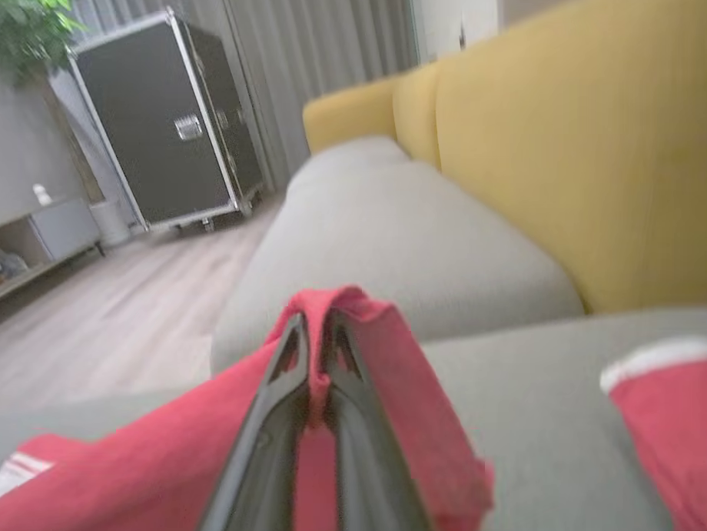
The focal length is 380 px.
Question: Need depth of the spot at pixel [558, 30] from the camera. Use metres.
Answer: 0.60

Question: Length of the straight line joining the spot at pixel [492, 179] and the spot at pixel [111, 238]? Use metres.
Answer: 3.06

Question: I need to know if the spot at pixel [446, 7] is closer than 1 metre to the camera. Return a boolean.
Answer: false

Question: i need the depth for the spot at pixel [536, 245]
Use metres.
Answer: 0.63

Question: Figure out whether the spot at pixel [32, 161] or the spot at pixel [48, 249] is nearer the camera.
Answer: spot at pixel [48, 249]

